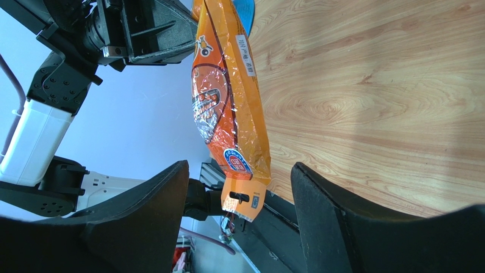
[request] To bring the orange bag @ column 226, row 101 to the wooden board @ column 369, row 65, is the motion to the right or to the left in the image? Return JSON.
[reply] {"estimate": "right"}
[request] Which way does the orange bag @ column 226, row 101 need to move relative to the camera to reach the wooden board @ column 369, row 65, farther or closer? Return JSON.
[reply] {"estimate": "farther"}
